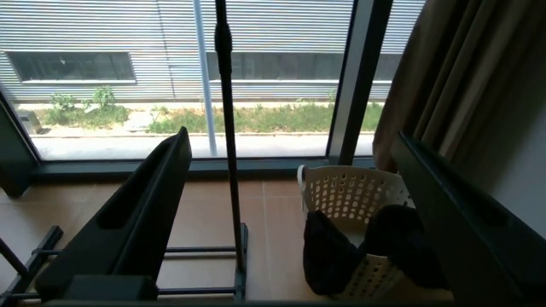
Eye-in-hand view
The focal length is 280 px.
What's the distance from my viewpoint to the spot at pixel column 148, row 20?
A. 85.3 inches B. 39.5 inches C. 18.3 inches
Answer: B
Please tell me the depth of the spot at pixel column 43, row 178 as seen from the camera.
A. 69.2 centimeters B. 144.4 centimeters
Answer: B
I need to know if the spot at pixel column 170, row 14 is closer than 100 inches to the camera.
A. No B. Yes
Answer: B
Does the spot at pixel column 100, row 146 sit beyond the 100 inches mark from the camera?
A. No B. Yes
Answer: A
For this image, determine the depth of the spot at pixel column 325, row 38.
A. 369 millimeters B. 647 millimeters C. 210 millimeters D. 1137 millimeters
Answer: D
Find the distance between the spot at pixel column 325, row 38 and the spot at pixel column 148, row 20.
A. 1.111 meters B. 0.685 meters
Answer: B
